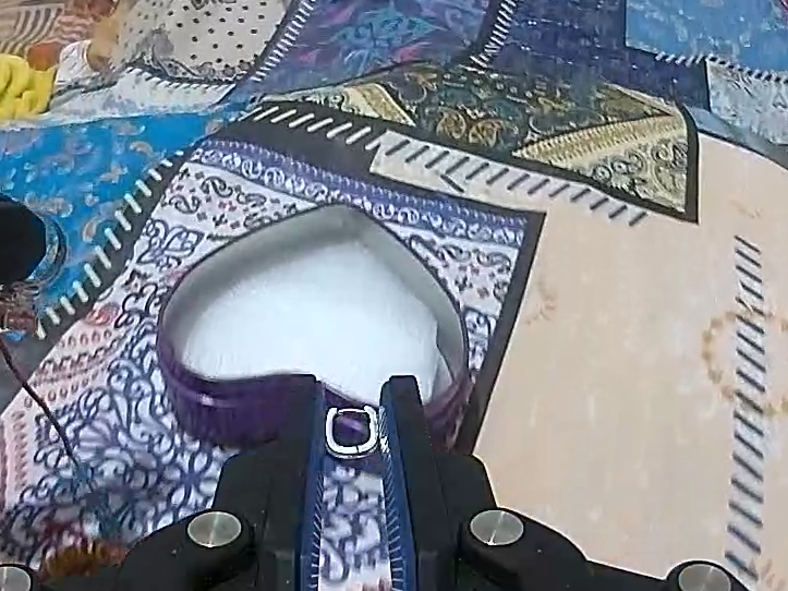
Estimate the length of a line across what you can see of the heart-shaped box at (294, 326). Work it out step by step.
True size ~ 9.8 cm
Endpoints: (157, 342), (455, 308)
Size in pixels = sqrt((455 - 157)**2 + (342 - 308)**2) = 300 px
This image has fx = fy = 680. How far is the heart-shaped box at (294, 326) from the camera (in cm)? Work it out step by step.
Depth = focal length * true size / size in pixels = 680 * 9.8 / 300 = 22.2 cm
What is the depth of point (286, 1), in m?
0.648
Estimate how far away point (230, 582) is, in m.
0.072
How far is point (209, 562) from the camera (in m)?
0.072
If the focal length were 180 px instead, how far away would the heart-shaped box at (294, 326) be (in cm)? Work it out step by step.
Depth = focal length * true size / size in pixels = 180 * 9.8 / 300 = 5.9 cm
